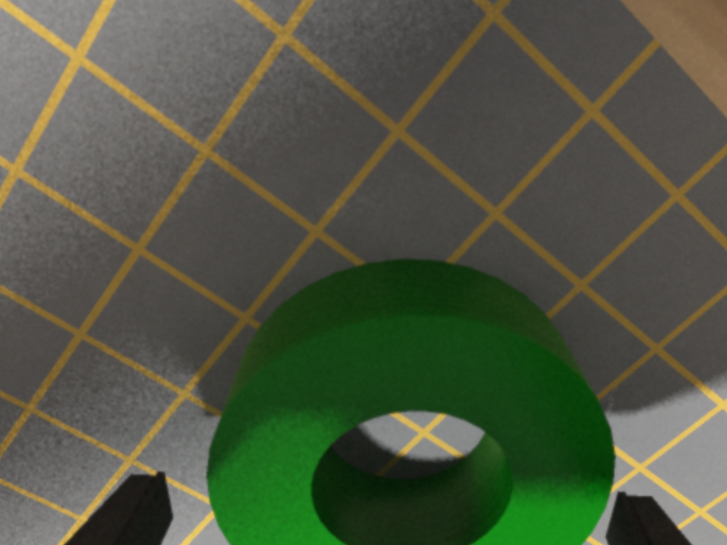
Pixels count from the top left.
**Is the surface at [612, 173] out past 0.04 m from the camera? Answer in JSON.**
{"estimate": true}

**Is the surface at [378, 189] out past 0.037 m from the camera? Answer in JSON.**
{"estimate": true}

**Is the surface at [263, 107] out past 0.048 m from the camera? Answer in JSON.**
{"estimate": true}

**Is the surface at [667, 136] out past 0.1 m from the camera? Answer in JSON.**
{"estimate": false}

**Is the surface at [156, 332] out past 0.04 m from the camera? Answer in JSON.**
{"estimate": true}

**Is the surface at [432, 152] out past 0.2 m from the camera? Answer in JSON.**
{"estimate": false}

